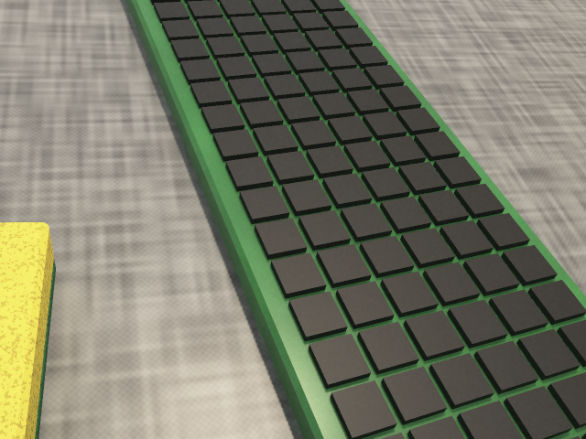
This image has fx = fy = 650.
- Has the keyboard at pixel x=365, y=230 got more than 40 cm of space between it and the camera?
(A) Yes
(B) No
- B
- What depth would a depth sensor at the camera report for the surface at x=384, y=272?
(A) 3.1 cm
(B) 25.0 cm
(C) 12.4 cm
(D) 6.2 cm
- B
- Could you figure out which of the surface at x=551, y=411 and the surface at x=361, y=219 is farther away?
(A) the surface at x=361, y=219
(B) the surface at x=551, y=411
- A
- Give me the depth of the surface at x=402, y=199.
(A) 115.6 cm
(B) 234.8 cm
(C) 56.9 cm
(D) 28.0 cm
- D
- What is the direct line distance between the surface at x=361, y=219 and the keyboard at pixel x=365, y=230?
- 0.7 cm.
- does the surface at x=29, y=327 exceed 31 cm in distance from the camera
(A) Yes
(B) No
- B
